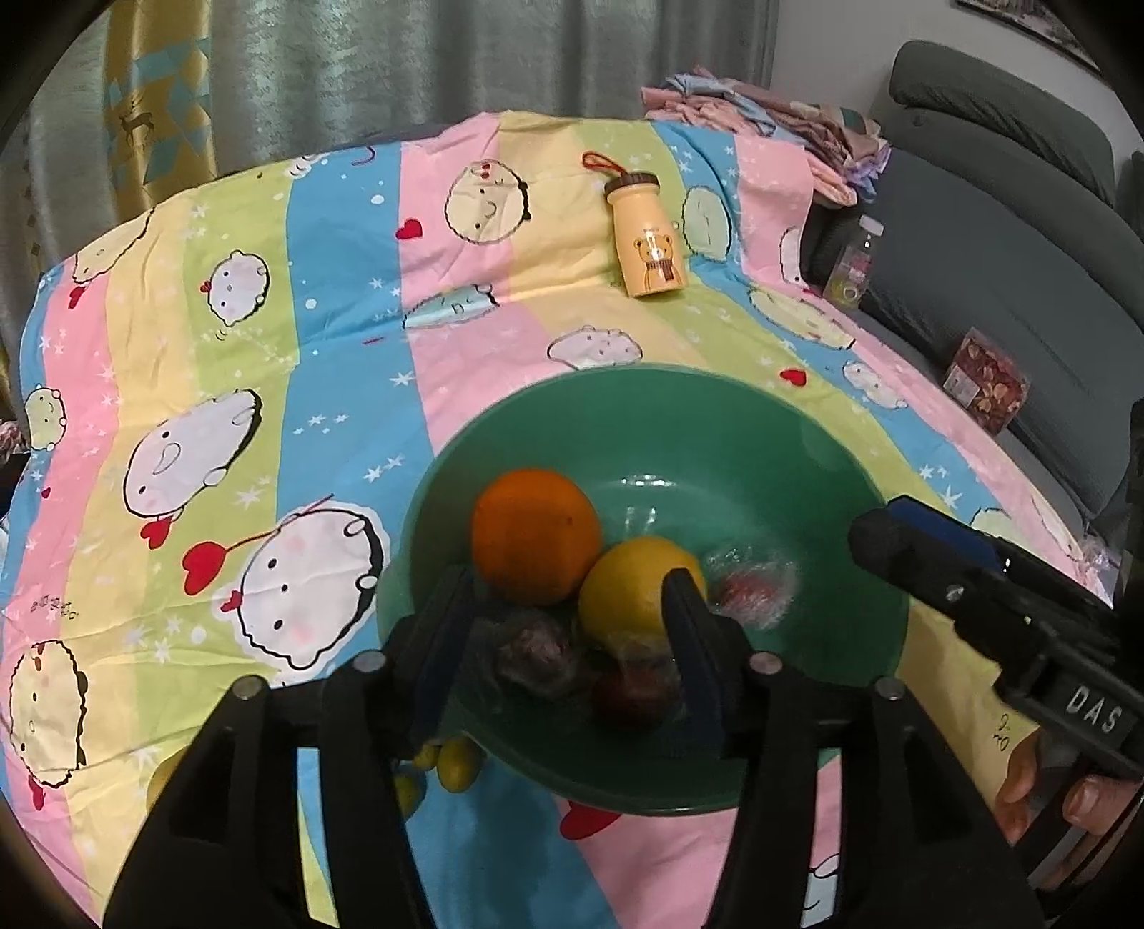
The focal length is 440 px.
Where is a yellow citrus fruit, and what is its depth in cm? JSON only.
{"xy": [621, 617], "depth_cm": 17.1}
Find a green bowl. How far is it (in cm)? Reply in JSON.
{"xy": [697, 459], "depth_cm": 24.8}
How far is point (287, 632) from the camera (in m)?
0.19
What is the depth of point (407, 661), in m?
0.08
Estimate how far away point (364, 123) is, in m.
0.56
